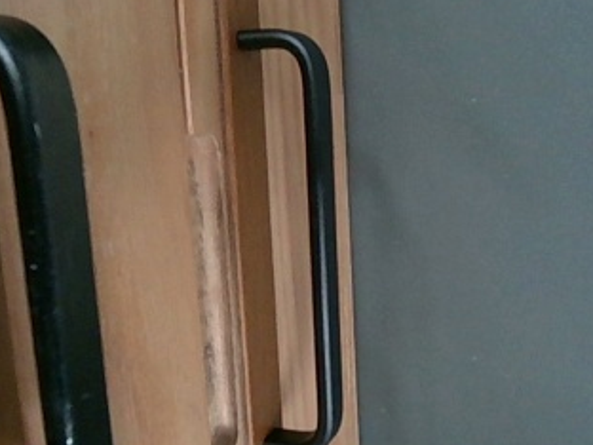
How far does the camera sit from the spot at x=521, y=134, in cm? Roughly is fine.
37 centimeters

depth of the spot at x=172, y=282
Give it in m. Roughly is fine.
0.24 meters

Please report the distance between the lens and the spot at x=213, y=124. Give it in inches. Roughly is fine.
10 inches

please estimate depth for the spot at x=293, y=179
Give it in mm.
336 millimeters

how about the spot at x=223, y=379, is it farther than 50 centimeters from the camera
No

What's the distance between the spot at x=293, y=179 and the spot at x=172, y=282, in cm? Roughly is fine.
11 centimeters

